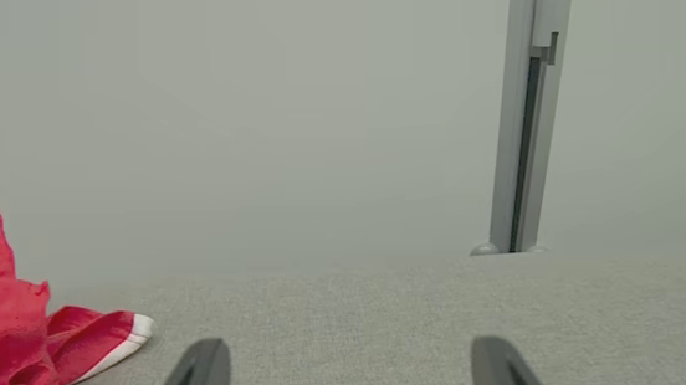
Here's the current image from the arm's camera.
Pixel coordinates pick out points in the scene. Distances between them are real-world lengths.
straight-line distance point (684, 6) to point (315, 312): 0.604 meters
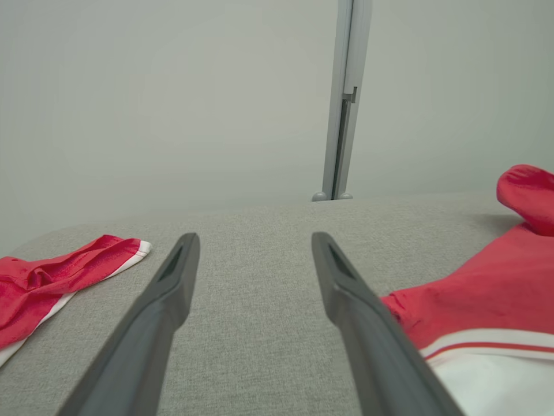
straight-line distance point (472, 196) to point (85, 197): 0.849 meters
